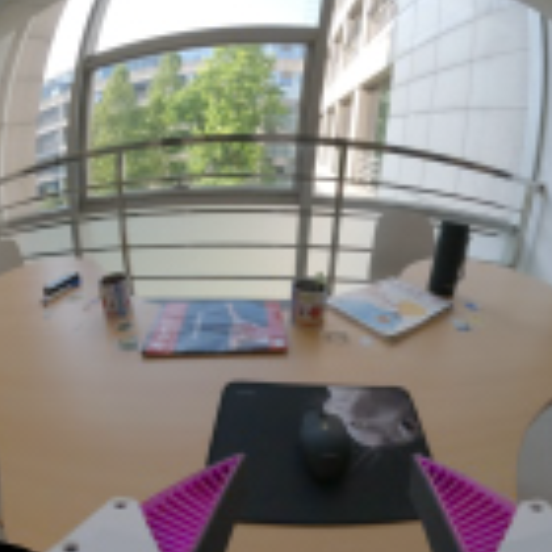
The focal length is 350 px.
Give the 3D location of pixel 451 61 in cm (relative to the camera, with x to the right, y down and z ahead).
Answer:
(117.4, -167.3, 192.2)

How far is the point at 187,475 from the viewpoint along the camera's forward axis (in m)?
0.364

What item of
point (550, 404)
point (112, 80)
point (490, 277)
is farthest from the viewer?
point (112, 80)

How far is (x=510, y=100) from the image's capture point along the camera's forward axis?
1.893 metres

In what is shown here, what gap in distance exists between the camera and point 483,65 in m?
1.899

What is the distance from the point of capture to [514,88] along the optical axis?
72.10 inches

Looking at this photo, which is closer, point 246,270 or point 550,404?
point 550,404

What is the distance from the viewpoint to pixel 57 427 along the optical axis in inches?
16.23

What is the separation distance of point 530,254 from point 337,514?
2.326m

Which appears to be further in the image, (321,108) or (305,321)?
(321,108)

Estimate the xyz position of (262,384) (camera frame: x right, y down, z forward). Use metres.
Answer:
(-0.024, 0.169, 0.528)

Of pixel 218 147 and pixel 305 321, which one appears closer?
pixel 305 321

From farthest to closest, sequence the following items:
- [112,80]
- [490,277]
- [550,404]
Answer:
[112,80] > [490,277] > [550,404]

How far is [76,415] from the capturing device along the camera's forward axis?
1.450 ft

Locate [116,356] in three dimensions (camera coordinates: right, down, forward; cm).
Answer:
(-30.8, 13.8, 59.2)

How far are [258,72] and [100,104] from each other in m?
1.026

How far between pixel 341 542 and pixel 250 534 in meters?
0.099

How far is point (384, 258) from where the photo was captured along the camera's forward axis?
156.5 cm

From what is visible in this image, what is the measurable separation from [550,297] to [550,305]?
96 millimetres

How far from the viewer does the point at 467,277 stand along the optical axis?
1007mm

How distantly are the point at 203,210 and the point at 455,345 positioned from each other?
166.7cm

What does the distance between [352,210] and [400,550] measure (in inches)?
73.79

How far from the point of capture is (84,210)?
2047 millimetres
